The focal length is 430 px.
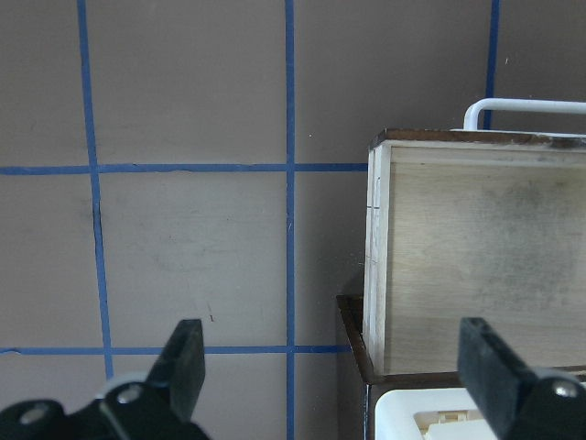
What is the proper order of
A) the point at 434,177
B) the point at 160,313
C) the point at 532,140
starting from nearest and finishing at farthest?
1. the point at 532,140
2. the point at 434,177
3. the point at 160,313

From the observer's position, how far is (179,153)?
51.9cm

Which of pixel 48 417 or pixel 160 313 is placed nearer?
pixel 48 417

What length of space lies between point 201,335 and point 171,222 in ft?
1.344

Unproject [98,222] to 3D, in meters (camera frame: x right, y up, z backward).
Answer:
(-0.249, -0.004, -0.529)

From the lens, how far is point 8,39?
494mm

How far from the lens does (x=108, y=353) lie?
0.555 metres

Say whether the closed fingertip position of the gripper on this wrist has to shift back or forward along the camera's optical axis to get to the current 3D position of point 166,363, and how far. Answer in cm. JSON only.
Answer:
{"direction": "back", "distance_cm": 4.5}

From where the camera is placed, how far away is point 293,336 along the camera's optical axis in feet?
1.827

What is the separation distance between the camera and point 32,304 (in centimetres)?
54.3

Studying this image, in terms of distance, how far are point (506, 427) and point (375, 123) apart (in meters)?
0.471

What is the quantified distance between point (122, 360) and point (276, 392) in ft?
0.677

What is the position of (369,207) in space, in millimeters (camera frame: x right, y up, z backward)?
(68, 11, -418)

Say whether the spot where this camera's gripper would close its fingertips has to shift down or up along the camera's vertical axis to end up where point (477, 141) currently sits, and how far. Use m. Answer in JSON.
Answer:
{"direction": "up", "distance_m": 0.102}

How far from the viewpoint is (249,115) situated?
0.514m

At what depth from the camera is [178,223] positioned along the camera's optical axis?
20.90 inches

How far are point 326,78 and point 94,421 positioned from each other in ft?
1.548

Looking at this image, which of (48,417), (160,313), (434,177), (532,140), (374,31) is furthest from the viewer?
(160,313)

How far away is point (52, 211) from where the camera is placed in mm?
525

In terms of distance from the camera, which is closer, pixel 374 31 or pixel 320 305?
pixel 374 31

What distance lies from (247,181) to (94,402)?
0.436 m

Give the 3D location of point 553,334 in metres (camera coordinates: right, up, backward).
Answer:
(0.253, -0.115, -0.426)

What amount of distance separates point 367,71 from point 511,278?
0.921 feet

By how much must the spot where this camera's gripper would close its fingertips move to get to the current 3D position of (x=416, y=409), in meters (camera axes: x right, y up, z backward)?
(0.074, -0.101, -0.156)

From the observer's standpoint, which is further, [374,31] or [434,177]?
[374,31]

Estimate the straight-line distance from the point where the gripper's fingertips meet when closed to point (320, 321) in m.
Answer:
0.406

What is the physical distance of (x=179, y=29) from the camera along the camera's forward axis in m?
0.497
